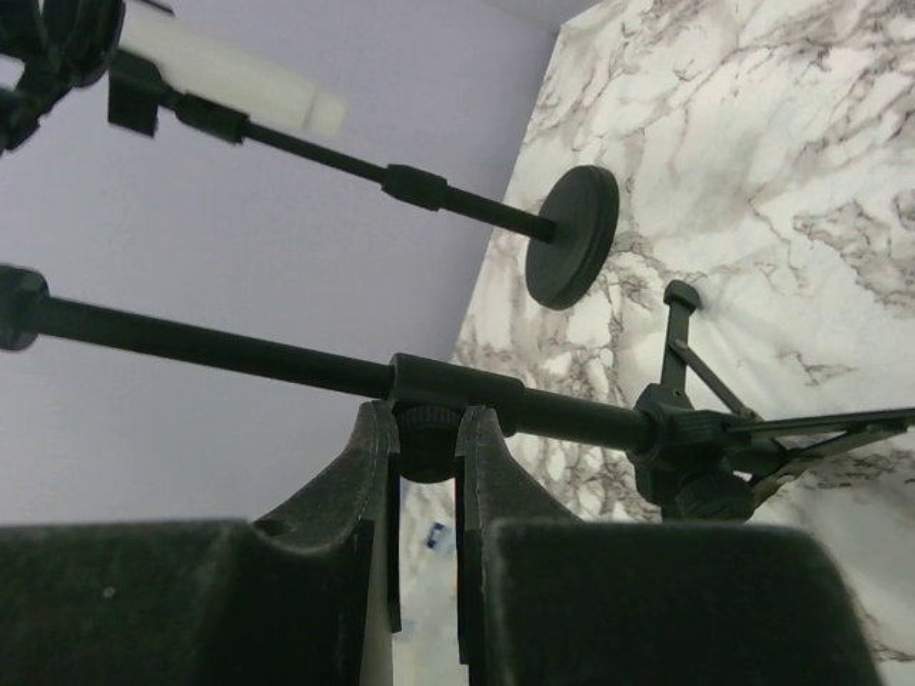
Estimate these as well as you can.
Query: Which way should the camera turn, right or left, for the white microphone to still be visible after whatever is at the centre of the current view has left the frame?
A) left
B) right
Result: A
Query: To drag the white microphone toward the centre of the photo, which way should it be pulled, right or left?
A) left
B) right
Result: B
